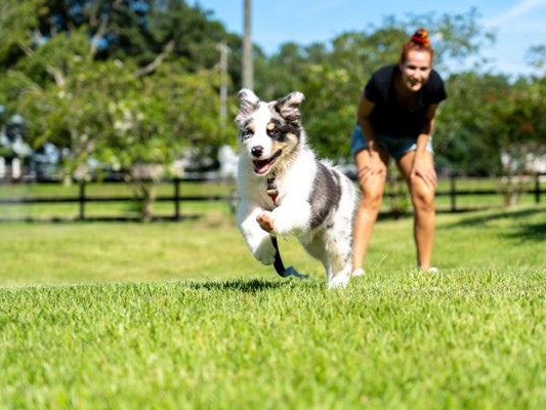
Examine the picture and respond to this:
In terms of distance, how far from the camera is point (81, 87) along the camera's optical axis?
24.4 metres

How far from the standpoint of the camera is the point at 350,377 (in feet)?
10.8

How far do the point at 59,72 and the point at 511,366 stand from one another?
45952mm

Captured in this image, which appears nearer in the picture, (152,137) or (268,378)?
(268,378)

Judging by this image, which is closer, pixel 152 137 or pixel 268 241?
pixel 268 241

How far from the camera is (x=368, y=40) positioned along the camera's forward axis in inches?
951

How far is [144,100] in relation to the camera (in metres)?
23.1

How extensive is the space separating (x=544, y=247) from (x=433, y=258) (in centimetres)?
200

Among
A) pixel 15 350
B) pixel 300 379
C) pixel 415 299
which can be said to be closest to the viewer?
pixel 300 379

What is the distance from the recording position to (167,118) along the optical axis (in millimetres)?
23790

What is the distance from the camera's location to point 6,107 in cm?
3897

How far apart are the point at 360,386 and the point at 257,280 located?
3.88 meters

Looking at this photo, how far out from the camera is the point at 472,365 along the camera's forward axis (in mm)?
3433

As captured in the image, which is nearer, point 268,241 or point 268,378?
point 268,378

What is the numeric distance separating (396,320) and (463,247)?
35.7 feet

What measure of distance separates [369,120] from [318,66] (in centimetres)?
1860

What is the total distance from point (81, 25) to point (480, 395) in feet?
178

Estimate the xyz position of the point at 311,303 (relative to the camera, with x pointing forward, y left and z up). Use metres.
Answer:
(4.88, -0.25, -0.65)

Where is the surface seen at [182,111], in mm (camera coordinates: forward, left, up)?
(23758, 2865, 2979)

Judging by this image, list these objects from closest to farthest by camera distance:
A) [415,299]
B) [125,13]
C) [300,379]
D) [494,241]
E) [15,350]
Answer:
[300,379]
[15,350]
[415,299]
[494,241]
[125,13]

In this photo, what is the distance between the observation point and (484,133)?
28454 millimetres

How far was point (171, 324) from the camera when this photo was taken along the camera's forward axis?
437cm

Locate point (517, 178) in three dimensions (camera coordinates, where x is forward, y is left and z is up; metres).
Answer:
(26.26, -8.61, 0.92)
